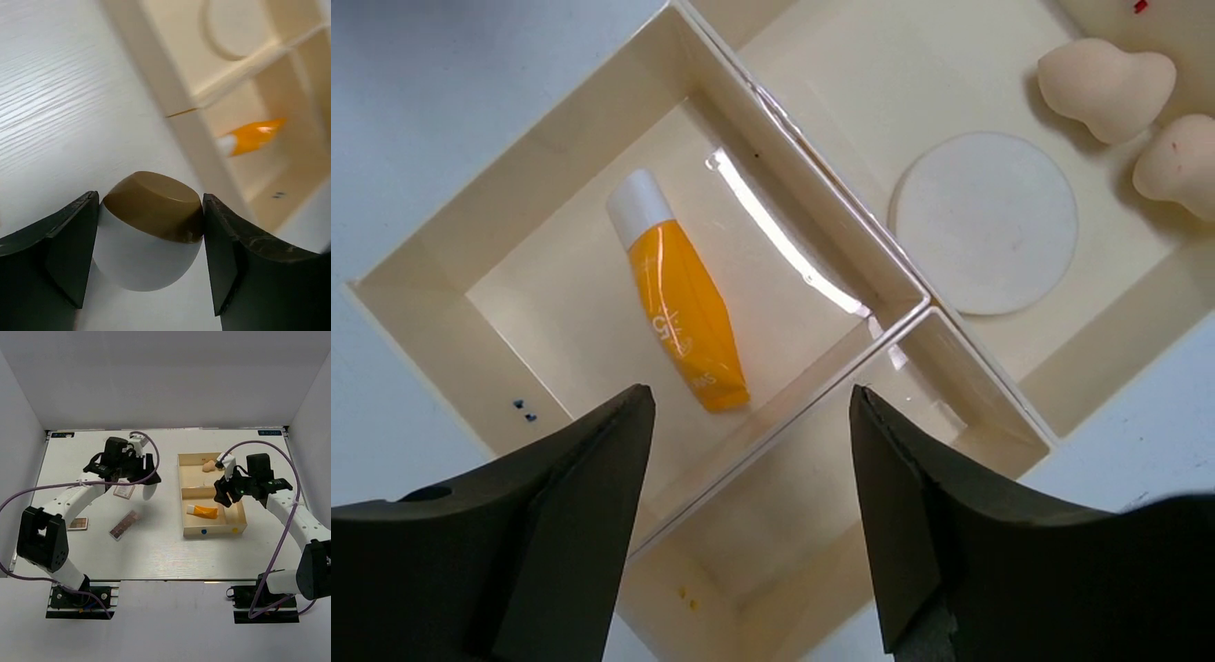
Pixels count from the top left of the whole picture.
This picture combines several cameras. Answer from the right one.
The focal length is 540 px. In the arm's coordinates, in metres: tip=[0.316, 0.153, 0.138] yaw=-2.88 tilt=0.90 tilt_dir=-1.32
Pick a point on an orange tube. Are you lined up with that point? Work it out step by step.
Orange tube: pixel (675, 312)
Where the gripper would land if lowered vertically: (759, 374)
Offset right in the picture: about -0.037 m
Offset up in the picture: about 0.029 m
Picture right, in the arm's axes = (cos(yaw), sin(yaw)) = (cos(-2.88), sin(-2.88)) = (-0.966, -0.259)
Picture up, in the arm's axes = (-sin(yaw), cos(yaw)) = (0.259, -0.966)
Move = offset right * picture right + offset up * picture up = -0.037 * (-0.966, -0.259) + 0.029 * (0.259, -0.966) = (0.043, -0.018) m
Goal = tip + move = (0.316, 0.153) + (0.043, -0.018) = (0.359, 0.135) m
Length of the move = sqrt(0.043^2 + (-0.018)^2) = 0.047 m
Lined up (within 0.02 m)? 0.047 >= 0.02, so no
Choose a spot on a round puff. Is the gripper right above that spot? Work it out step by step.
Round puff: pixel (986, 225)
Where the gripper would land if lowered vertically: (759, 374)
Offset right in the picture: about 0.107 m
Offset up in the picture: about 0.072 m
Picture right, in the arm's axes = (cos(yaw), sin(yaw)) = (cos(-2.88), sin(-2.88)) = (-0.966, -0.259)
Picture up, in the arm's axes = (-sin(yaw), cos(yaw)) = (0.259, -0.966)
Move = offset right * picture right + offset up * picture up = 0.107 * (-0.966, -0.259) + 0.072 * (0.259, -0.966) = (-0.085, -0.097) m
Goal = tip + move = (0.316, 0.153) + (-0.085, -0.097) = (0.231, 0.056) m
Length of the move = sqrt((-0.085)^2 + (-0.097)^2) = 0.129 m
Lined up (within 0.02 m)? 0.129 >= 0.02, so no
